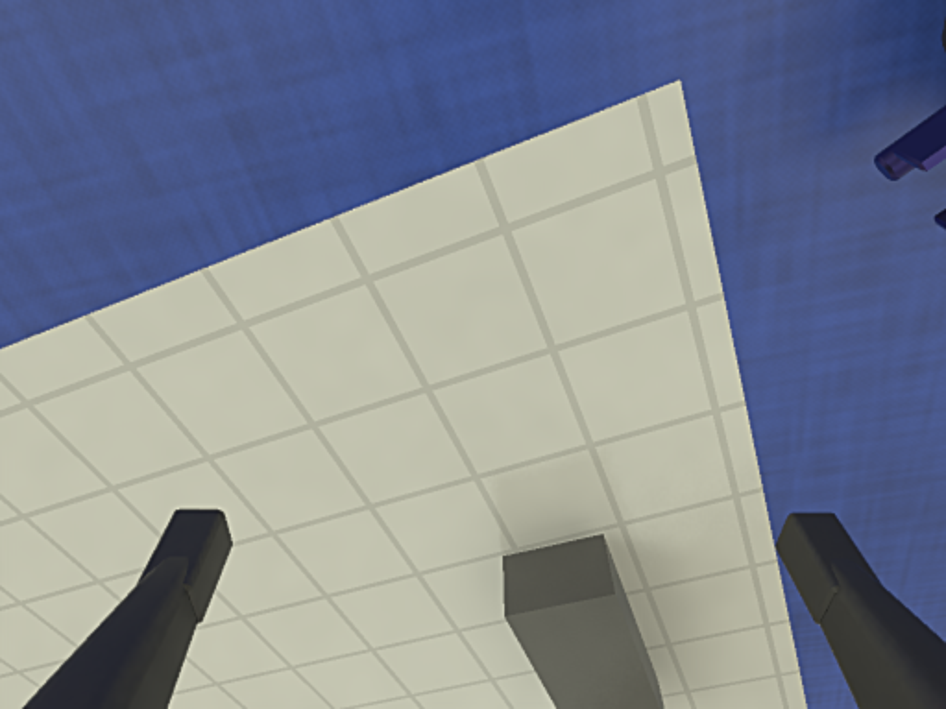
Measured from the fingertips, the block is 5.9 cm away.
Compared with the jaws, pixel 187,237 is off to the left.
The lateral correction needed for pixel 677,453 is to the right.
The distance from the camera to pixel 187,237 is 10.9 cm.
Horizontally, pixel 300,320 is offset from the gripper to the left.
